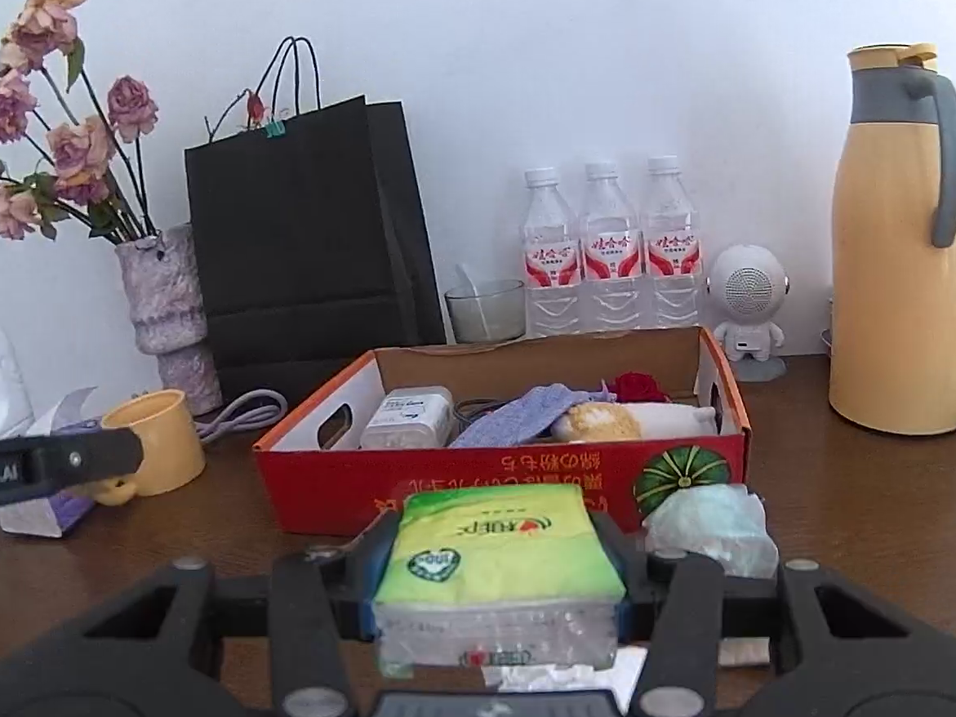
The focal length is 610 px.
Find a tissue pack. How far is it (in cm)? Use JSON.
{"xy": [499, 549], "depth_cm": 11.4}
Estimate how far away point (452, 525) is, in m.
0.125
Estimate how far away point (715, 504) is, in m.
0.292
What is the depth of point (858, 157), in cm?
40.3
